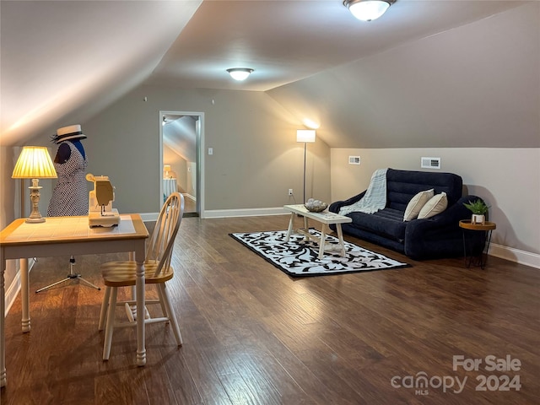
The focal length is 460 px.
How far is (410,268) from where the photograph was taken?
4590 mm

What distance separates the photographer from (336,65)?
5.60 m

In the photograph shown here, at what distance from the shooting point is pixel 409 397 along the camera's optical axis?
2.23 meters

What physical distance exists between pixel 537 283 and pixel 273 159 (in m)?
4.93

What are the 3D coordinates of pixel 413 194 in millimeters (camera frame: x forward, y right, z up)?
(5875, 1832, 103)

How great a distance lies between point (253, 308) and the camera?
3443 mm

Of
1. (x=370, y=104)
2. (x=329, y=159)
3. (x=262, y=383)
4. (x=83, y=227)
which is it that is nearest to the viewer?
(x=262, y=383)

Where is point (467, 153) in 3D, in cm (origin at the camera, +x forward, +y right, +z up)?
(547, 236, 58)

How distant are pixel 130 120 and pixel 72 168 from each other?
137 inches

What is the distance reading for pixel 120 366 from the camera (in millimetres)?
2514

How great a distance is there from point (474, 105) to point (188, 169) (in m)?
6.96

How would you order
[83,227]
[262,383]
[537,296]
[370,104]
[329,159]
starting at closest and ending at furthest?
[262,383] → [83,227] → [537,296] → [370,104] → [329,159]

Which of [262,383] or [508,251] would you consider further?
[508,251]

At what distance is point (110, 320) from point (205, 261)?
2251 mm

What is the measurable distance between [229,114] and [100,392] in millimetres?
6115

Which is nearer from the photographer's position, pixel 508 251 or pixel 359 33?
pixel 359 33

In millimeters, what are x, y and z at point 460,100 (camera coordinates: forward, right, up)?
(4855, 2015, 1077)

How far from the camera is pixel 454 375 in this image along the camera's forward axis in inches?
96.5

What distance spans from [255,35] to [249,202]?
4225 millimetres

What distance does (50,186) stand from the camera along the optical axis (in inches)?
256

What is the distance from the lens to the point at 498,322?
318cm

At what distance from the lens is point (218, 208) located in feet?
26.0

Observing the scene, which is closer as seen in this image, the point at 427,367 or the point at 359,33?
the point at 427,367
